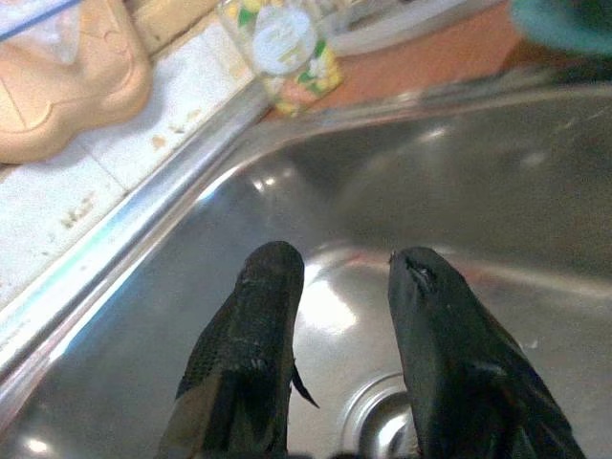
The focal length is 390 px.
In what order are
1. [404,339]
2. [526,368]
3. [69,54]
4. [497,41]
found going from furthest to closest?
[69,54] → [497,41] → [404,339] → [526,368]

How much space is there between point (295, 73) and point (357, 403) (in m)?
0.297

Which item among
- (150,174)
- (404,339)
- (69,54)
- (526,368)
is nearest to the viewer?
(526,368)

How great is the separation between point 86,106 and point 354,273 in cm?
29.5

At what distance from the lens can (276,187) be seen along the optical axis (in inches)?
14.31

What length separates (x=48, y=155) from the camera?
13.32 inches

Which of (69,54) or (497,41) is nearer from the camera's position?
(497,41)

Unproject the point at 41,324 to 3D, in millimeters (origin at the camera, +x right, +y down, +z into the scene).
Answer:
(-221, 75, 318)

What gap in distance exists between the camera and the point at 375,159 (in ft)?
0.990

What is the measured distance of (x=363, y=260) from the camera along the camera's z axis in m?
0.395

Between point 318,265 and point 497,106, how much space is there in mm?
240

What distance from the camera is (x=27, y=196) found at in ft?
1.100

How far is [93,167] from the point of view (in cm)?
36.7

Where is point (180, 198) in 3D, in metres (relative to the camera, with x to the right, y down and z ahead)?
(-0.123, -0.033, 0.370)

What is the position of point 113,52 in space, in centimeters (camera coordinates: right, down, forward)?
(-18.0, -16.7, 35.3)

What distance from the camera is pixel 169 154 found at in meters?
0.410

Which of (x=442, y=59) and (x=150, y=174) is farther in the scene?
(x=150, y=174)

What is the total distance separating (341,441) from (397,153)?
0.728 ft

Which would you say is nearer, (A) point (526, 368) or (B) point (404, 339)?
(A) point (526, 368)

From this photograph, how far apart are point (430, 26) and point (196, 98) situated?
250mm

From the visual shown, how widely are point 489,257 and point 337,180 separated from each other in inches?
5.55

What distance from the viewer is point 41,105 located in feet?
1.055

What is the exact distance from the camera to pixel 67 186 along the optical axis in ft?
1.162
